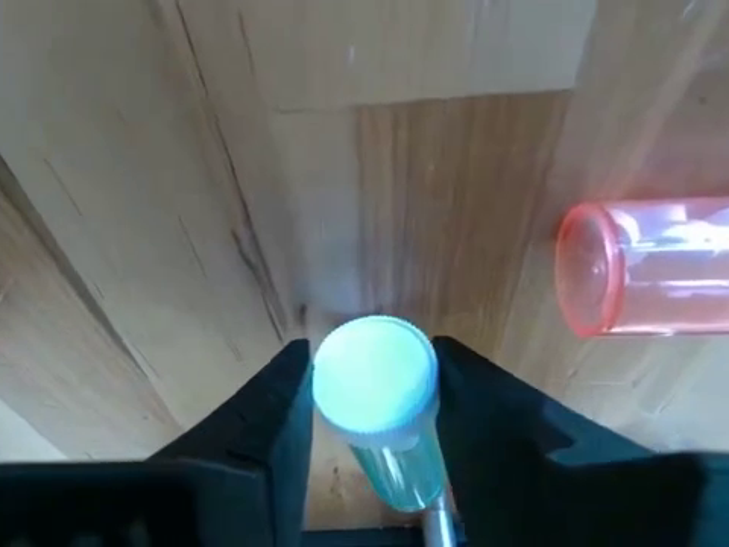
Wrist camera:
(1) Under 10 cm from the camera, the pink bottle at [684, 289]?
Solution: yes
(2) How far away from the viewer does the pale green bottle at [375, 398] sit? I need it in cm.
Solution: Somewhere near 9.4 cm.
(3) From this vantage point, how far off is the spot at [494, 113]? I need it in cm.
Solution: The camera is 7.6 cm from the spot at [494, 113].
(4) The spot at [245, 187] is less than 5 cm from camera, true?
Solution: no
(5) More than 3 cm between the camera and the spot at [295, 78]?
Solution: yes
